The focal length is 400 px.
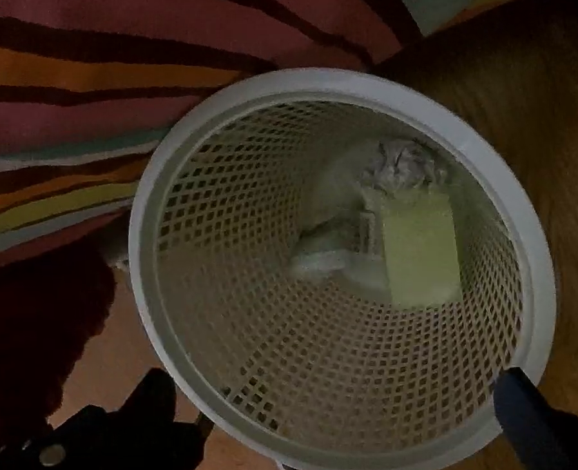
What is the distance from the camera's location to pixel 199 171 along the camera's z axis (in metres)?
0.242

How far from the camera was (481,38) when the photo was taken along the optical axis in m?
0.321

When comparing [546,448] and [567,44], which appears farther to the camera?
[567,44]

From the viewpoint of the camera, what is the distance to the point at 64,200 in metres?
0.217

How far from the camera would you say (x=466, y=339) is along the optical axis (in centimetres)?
25.5

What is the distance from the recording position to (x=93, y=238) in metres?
0.406

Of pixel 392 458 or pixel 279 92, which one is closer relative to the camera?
pixel 279 92

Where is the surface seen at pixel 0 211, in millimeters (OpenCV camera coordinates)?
(-158, -15, 173)

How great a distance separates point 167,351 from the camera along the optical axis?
0.262 m

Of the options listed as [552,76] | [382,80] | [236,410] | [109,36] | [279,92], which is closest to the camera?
[109,36]

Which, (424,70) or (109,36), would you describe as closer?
(109,36)

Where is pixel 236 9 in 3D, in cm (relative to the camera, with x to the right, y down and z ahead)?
(-2.0, -7.5, 11.7)

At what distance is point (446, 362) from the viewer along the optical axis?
0.267 meters

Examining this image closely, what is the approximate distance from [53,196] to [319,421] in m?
0.236

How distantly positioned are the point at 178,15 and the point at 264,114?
3.98 inches

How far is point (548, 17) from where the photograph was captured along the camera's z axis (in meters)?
0.284

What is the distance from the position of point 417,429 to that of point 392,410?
32mm

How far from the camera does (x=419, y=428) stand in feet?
0.756

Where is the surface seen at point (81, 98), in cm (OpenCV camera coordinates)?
(-7.8, -5.1, 12.6)

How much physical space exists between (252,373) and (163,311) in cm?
8.6

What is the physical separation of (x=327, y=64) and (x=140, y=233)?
148 mm

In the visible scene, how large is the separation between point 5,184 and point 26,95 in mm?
69

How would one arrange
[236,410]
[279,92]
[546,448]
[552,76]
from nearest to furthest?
1. [546,448]
2. [279,92]
3. [236,410]
4. [552,76]
